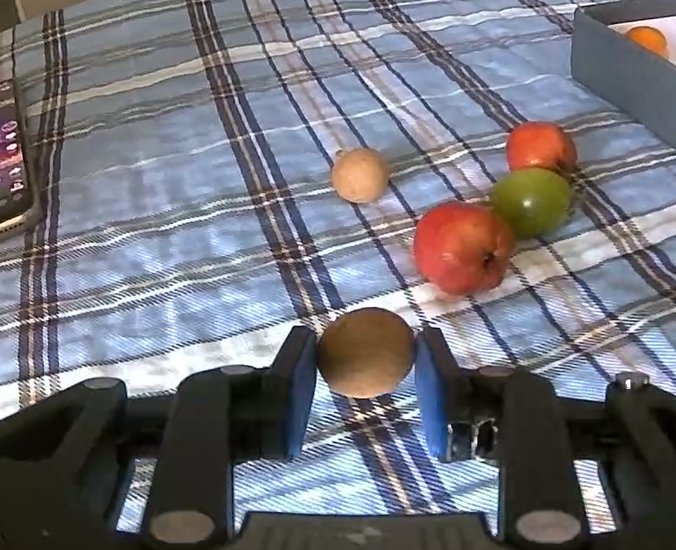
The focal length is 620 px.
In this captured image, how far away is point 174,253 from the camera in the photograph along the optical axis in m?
0.25

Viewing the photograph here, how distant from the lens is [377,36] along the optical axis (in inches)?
14.94

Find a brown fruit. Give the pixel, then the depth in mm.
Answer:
(365, 362), 150 mm

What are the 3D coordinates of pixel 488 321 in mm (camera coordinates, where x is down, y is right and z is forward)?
(17, 53, 217)

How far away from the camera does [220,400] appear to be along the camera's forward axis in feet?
0.33

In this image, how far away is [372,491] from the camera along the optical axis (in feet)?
0.56

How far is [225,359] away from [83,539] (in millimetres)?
153

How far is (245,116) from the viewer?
321 millimetres

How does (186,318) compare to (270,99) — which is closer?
(186,318)

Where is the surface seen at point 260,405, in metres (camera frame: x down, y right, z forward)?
(0.023, -0.014, 0.108)

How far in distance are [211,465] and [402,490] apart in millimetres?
101

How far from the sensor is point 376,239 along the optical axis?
0.25 m

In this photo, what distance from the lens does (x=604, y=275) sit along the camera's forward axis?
0.743 feet

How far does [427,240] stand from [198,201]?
0.367 feet

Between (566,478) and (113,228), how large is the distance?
23.5cm

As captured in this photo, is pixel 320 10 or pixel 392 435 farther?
pixel 320 10

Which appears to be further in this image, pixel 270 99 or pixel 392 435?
pixel 270 99

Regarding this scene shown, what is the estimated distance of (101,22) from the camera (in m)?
0.40
